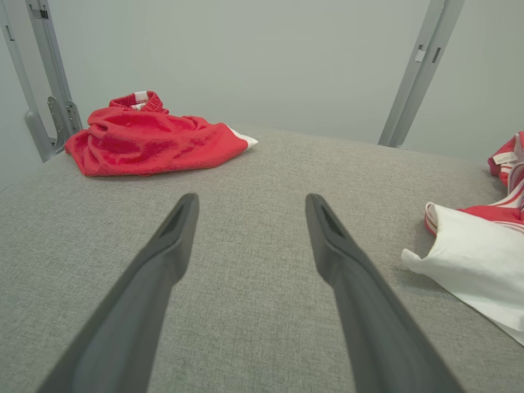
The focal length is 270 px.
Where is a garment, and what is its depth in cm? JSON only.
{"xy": [138, 141], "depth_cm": 28.7}
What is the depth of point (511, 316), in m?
0.194
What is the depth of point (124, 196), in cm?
27.4
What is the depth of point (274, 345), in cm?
17.3
